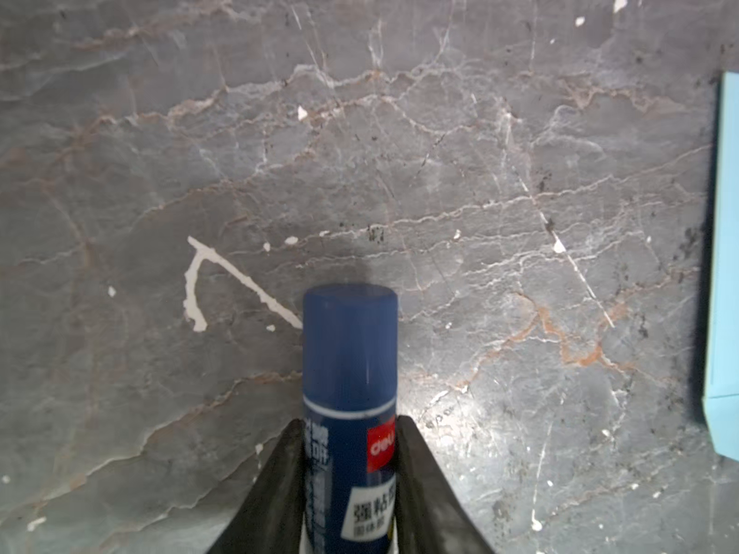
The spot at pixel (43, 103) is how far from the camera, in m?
0.073 meters

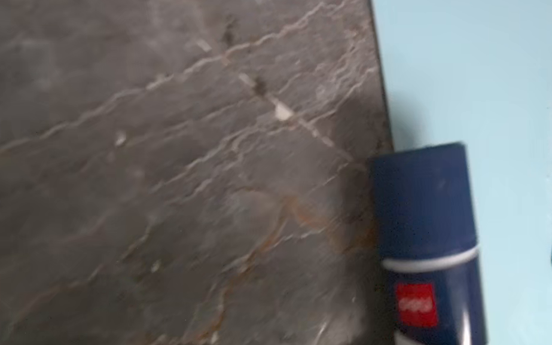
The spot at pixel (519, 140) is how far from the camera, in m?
0.123 meters

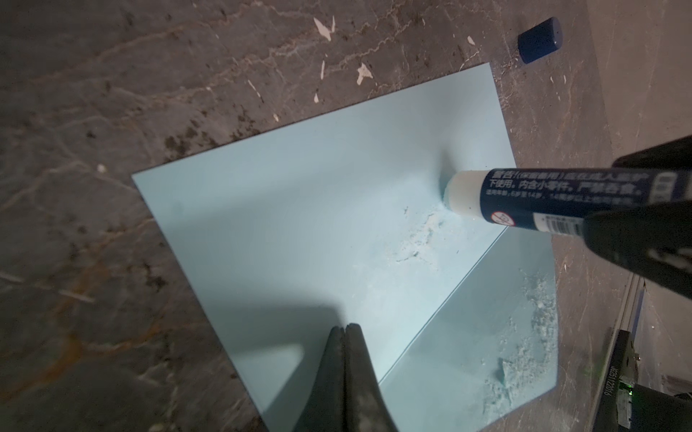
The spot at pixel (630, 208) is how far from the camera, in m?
0.074 meters

